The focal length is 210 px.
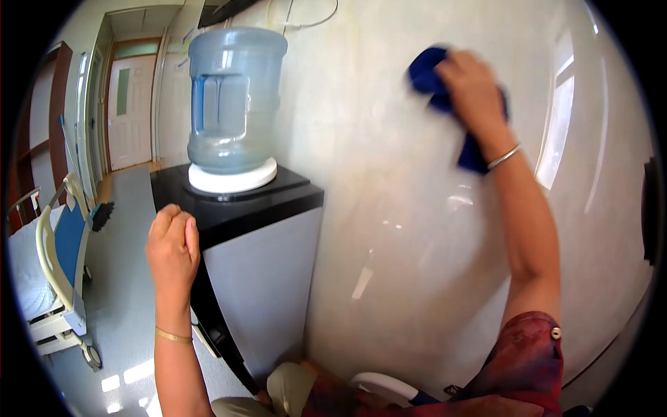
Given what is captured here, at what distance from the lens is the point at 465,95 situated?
0.209 meters

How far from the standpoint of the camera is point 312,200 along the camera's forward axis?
40.2 cm

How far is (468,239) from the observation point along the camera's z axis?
329 mm

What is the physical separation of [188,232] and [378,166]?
33.9 centimetres

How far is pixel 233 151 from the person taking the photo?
0.351m

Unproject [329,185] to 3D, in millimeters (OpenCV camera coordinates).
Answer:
(-9, -58, 488)

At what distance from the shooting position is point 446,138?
0.990ft

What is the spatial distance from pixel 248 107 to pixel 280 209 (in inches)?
6.94

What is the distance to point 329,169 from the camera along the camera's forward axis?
1.559ft

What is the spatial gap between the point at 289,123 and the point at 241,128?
0.792 feet

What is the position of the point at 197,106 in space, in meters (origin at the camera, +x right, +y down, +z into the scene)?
(-0.220, -0.168, 0.263)

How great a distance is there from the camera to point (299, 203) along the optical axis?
37.4 cm

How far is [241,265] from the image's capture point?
1.089ft

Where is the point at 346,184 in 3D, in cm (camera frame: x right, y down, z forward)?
(2.7, -5.5, 45.7)

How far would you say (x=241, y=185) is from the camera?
36.1 cm
